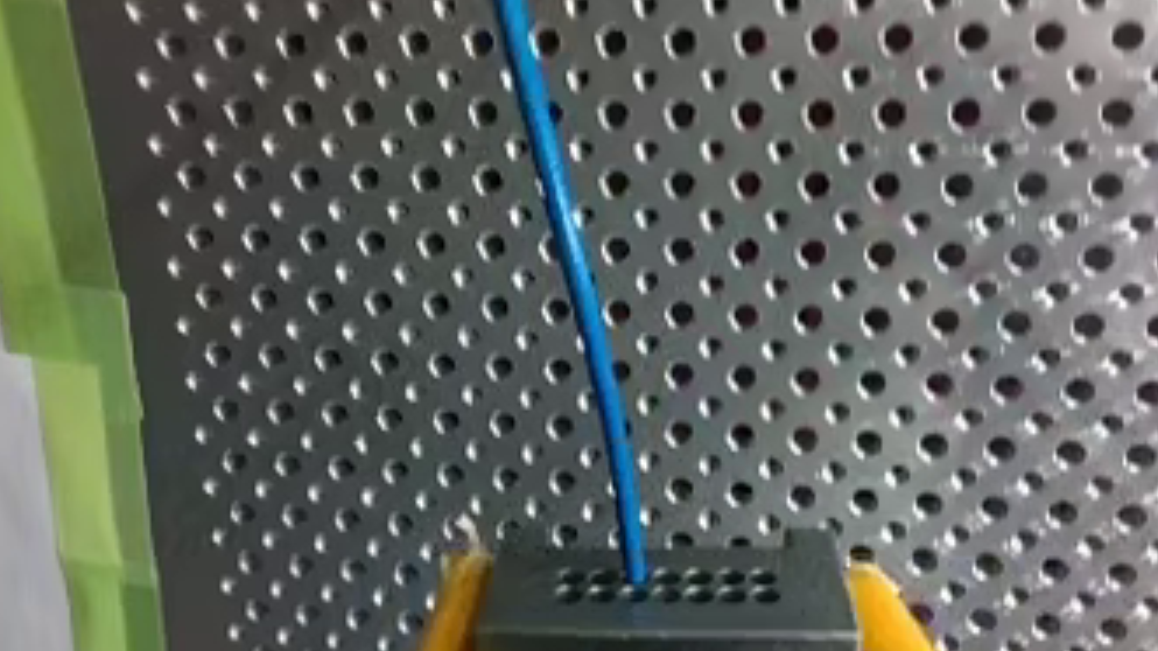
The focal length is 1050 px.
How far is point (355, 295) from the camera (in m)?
0.346
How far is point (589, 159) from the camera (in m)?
0.318
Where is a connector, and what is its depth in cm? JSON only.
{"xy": [666, 610], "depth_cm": 10.9}
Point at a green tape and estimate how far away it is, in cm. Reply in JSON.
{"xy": [54, 400], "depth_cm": 38.1}
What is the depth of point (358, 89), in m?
0.323
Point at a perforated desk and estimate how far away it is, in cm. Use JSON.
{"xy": [1026, 348], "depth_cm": 31.5}
